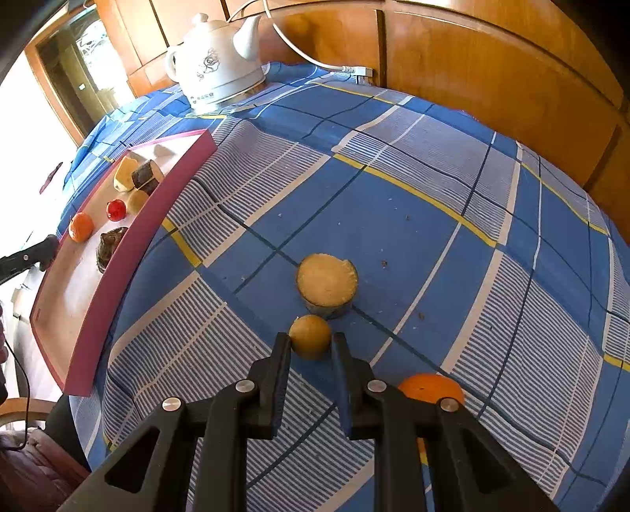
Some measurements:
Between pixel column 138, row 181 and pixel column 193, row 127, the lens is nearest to pixel column 138, row 181.
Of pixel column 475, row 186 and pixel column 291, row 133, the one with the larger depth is pixel column 291, row 133.
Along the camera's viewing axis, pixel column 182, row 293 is 16.0 cm out.
